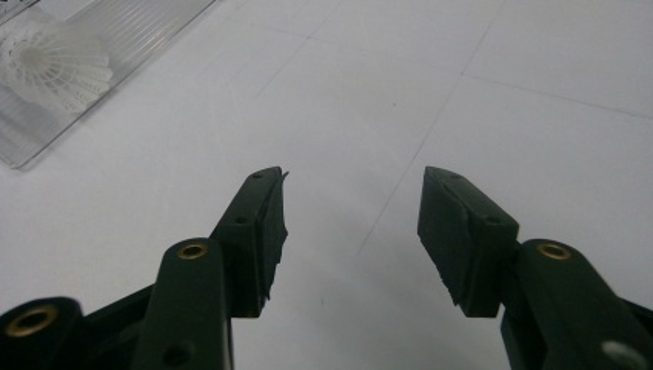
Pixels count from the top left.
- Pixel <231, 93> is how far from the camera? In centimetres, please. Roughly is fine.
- About 24 centimetres.
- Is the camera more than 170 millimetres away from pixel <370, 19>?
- Yep.
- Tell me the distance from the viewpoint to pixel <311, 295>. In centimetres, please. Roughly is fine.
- Pixel <311, 295> sits about 16 centimetres away.
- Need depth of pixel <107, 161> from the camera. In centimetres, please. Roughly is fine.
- About 23 centimetres.
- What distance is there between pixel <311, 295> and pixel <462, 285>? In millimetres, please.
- Looks like 91 millimetres.
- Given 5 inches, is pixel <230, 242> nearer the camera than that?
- Yep.
